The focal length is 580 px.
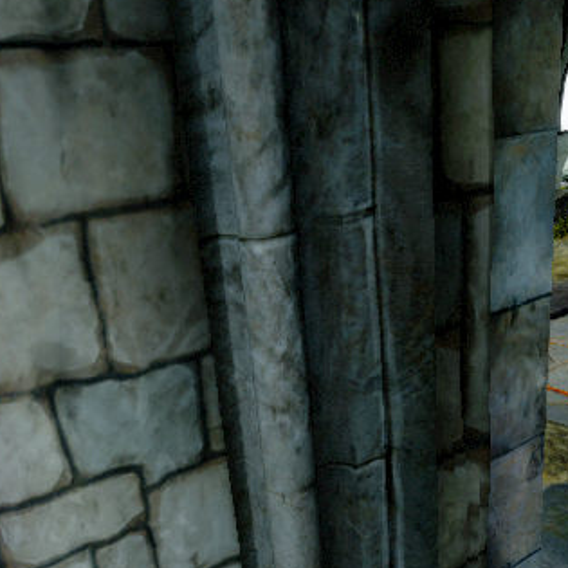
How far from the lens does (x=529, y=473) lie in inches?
57.0

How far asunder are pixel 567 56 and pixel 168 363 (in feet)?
5.67

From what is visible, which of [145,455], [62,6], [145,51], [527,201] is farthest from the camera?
[527,201]

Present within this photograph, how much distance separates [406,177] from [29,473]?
725mm

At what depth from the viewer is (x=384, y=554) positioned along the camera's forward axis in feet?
3.65

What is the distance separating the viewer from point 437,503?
1.09 m

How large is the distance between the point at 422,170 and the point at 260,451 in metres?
0.56

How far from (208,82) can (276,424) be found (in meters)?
0.57

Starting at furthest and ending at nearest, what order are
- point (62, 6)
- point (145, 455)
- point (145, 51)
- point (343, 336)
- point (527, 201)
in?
point (527, 201)
point (343, 336)
point (145, 455)
point (145, 51)
point (62, 6)

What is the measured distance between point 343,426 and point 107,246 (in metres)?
0.52

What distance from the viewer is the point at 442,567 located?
1.22 meters

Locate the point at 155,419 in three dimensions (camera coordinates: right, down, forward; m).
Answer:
(-0.21, 0.22, 0.91)

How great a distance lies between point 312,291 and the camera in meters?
0.99

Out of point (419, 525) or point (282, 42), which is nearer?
point (282, 42)

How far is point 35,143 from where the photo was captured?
0.74m

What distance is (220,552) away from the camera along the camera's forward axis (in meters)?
1.02

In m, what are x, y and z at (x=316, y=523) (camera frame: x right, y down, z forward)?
(0.05, 0.43, 1.02)

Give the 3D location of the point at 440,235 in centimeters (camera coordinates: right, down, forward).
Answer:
(26, -8, 108)

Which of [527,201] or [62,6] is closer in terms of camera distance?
[62,6]

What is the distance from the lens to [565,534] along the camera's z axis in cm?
346

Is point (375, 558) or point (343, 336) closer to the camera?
point (343, 336)

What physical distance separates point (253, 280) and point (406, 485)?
48 centimetres

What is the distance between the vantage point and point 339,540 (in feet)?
3.60
